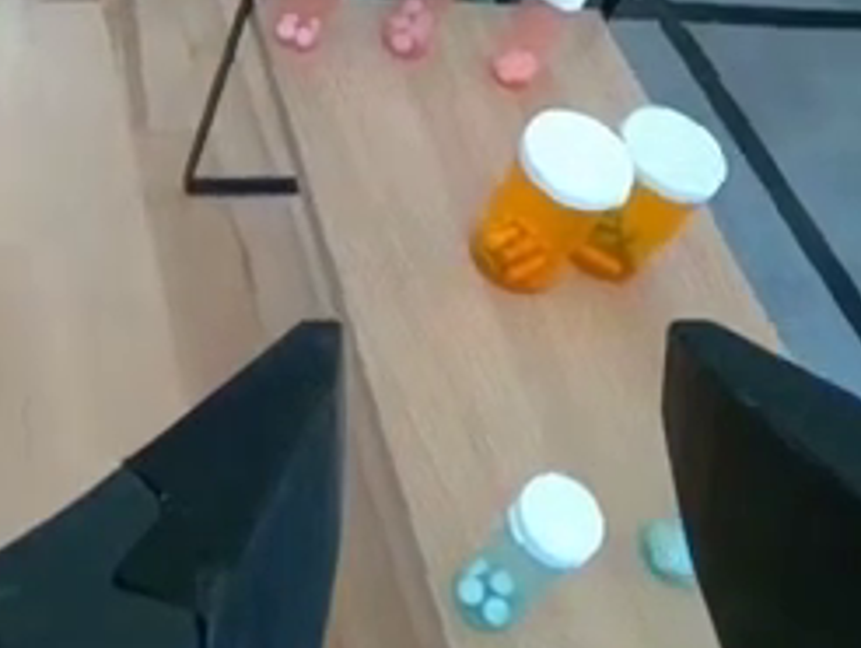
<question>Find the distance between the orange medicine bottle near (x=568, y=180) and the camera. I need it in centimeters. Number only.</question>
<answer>42.5</answer>
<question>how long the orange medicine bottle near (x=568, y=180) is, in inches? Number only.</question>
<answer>3.0</answer>
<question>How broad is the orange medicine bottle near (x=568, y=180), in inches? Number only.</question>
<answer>1.5</answer>
